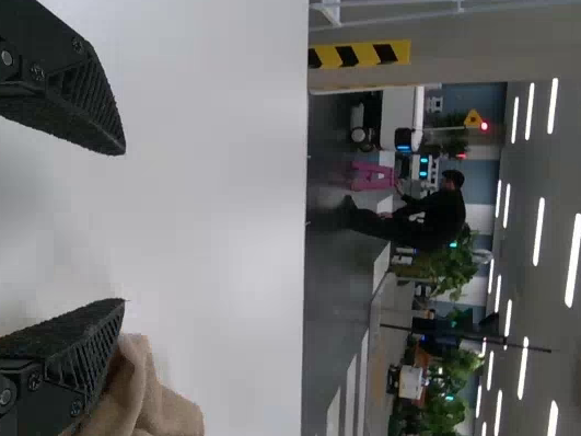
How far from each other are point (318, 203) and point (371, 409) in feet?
16.966

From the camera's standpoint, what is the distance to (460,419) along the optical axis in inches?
407.18

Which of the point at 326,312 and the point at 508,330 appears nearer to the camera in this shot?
the point at 326,312

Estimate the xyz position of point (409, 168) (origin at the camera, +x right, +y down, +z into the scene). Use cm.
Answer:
(242.3, -101.2, 882.4)

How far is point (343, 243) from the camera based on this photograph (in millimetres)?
4730

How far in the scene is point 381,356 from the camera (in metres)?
7.741

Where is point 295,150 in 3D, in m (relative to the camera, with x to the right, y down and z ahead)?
(0.007, -0.096, 0.615)

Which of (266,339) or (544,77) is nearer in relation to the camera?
(266,339)

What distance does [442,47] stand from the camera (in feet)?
6.585

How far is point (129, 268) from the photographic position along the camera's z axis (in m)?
0.308

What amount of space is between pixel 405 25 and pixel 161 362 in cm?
207.8

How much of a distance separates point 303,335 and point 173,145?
11.190 ft

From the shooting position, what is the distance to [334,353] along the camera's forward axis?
468.3 cm

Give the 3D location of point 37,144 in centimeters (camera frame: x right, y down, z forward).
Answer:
(-13.9, -4.1, 23.2)

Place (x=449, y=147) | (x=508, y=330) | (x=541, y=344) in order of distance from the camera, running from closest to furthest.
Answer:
(x=541, y=344) < (x=508, y=330) < (x=449, y=147)

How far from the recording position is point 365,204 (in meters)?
5.866

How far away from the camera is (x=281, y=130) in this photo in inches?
22.07

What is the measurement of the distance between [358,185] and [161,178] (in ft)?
16.430

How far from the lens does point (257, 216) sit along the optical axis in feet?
1.671

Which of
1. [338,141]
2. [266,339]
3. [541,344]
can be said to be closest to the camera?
[266,339]

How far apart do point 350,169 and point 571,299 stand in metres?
3.682

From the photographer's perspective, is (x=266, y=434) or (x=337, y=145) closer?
(x=266, y=434)

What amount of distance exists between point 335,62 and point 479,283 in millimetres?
10520
